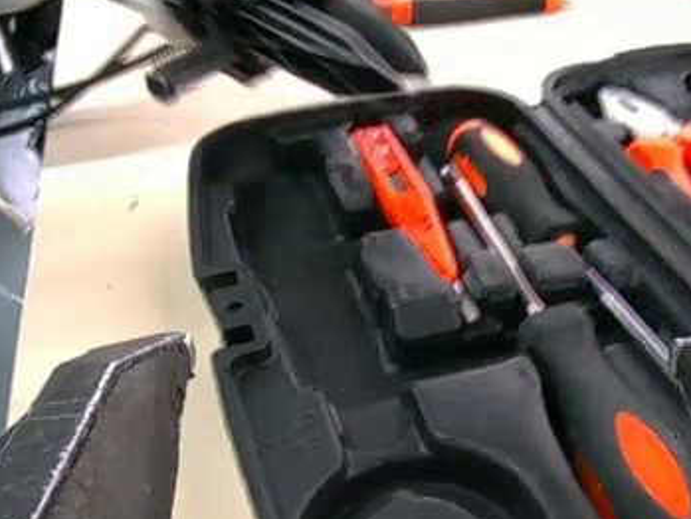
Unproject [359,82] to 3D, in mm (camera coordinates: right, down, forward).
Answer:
(6, -69, 312)

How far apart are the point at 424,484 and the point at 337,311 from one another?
81 mm

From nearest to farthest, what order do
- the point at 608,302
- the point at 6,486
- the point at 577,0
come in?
the point at 6,486 < the point at 608,302 < the point at 577,0

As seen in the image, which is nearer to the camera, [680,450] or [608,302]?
[680,450]

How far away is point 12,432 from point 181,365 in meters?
0.036

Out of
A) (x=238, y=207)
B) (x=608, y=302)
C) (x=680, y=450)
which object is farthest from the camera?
(x=238, y=207)

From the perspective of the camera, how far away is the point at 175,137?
39.7 centimetres

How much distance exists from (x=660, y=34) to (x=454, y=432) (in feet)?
1.196

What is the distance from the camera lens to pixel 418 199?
290 mm

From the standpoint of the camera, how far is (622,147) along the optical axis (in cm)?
31.2

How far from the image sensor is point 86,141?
15.75 inches

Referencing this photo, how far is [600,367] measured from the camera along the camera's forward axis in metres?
0.211

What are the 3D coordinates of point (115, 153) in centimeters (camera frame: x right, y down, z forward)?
(-11.0, -5.0, 38.8)

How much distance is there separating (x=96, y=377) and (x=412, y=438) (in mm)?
140

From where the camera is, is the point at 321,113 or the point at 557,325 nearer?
the point at 557,325

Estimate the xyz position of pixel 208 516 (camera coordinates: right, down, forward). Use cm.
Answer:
(-3.7, 7.0, 21.0)

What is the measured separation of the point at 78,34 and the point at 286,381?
1.214 ft

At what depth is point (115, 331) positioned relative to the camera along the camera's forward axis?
28.0cm

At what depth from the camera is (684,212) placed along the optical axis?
0.261m

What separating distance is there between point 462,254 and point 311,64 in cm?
10.1

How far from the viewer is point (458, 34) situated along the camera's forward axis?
49.1cm

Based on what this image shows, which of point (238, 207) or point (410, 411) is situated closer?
point (410, 411)

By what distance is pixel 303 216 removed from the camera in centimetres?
31.2
